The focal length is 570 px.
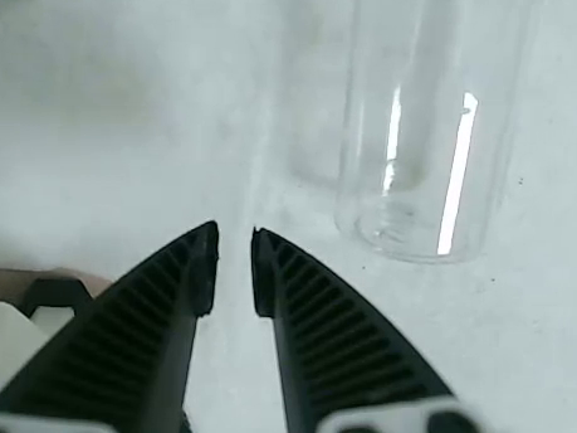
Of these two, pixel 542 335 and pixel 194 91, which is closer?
pixel 194 91

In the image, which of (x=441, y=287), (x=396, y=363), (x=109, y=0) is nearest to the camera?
(x=396, y=363)

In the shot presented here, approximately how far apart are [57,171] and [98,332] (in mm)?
75

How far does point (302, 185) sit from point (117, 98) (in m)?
0.06

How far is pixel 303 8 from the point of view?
0.15 metres

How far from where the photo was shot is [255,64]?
0.499 feet

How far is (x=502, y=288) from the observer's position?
0.639 ft

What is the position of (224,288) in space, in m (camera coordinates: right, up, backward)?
(-0.020, -0.023, -0.182)

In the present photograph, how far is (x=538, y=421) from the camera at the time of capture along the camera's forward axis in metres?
0.22

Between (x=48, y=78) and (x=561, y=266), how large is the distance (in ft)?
0.56

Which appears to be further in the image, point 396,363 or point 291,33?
point 291,33

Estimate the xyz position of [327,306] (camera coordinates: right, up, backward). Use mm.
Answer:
(7, -17, -107)

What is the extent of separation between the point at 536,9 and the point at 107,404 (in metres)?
0.15

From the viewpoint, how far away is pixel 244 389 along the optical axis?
20.0cm

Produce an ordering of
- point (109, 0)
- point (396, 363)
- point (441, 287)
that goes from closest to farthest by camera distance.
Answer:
1. point (396, 363)
2. point (109, 0)
3. point (441, 287)

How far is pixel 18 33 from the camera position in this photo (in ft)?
0.46

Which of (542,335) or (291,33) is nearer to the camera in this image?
(291,33)

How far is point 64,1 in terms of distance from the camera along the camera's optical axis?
5.46 inches

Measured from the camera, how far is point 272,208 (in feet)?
0.56

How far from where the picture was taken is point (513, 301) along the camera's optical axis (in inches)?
7.79

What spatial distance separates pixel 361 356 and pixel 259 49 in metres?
0.09

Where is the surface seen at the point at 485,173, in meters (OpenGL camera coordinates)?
(0.060, 0.013, -0.175)

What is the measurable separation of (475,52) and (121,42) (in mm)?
97
